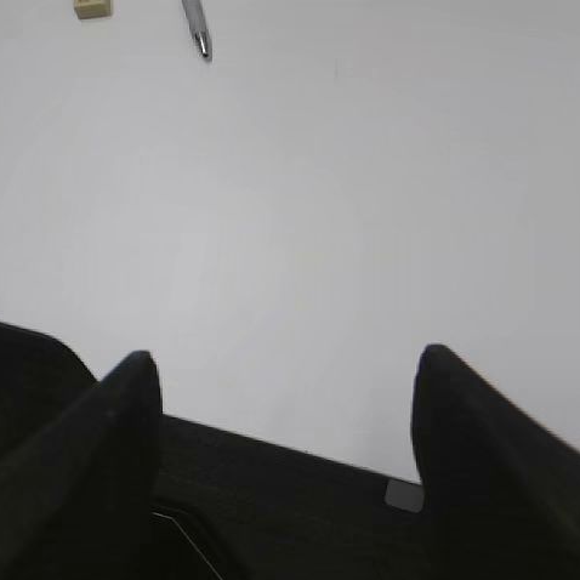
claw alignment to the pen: Left 5.7 cm; up 5.9 cm.
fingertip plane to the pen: 32.3 cm.
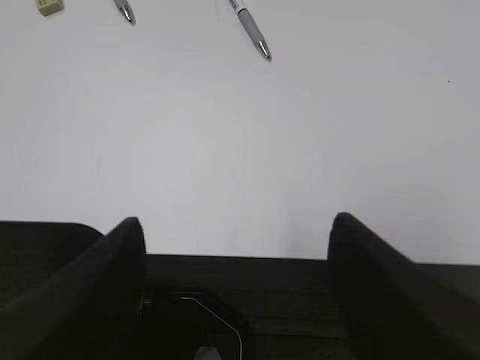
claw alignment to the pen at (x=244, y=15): Right 1.2 cm; up 5.8 cm.
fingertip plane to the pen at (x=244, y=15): 27.8 cm.
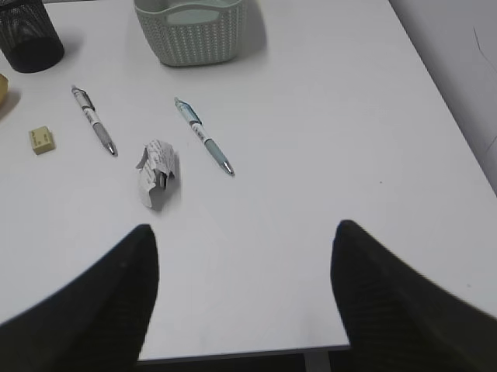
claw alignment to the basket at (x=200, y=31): Left 5.0 cm; up 3.4 cm.
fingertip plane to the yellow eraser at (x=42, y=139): 33.1 cm.
